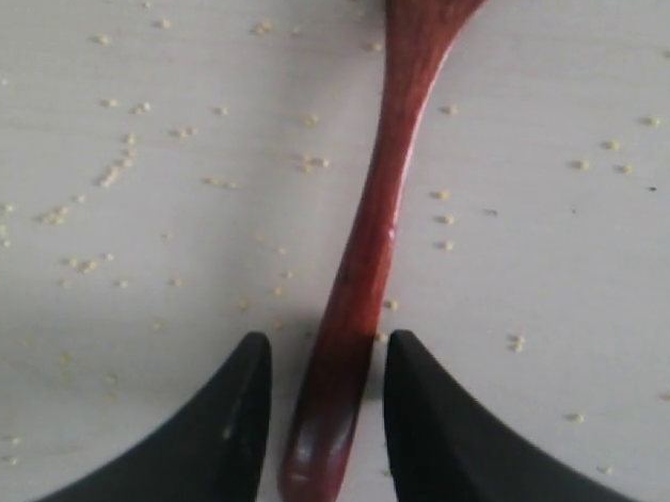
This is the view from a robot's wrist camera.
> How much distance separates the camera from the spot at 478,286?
about 12.8 cm
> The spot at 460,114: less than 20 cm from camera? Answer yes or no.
yes
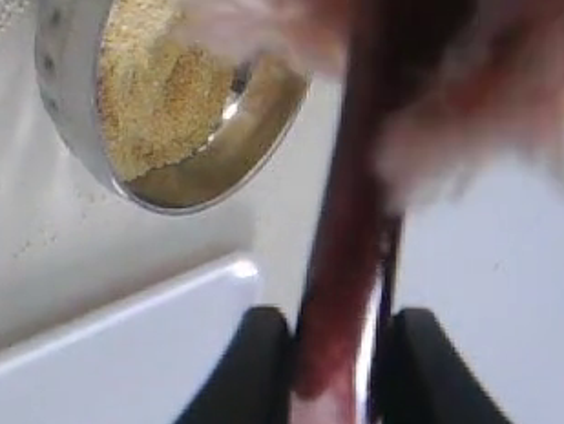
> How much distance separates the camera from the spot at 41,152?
about 39.7 cm
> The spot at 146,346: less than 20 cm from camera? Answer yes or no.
no
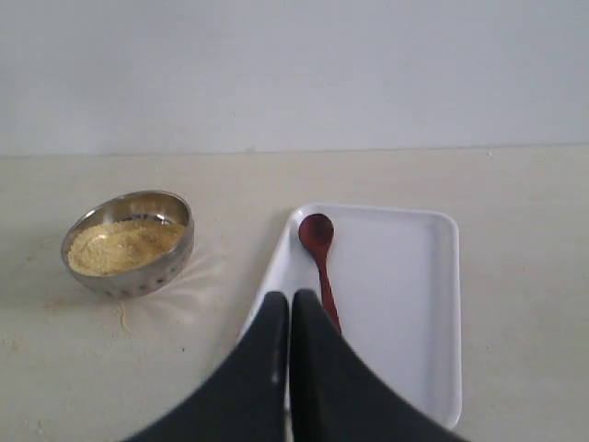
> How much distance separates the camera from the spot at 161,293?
about 50.7 cm
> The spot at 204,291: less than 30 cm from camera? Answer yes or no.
no
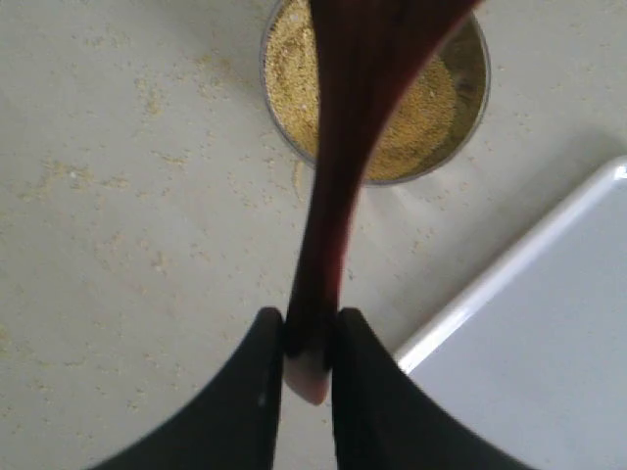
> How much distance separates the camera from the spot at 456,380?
about 33.3 cm
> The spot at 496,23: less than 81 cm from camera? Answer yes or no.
yes
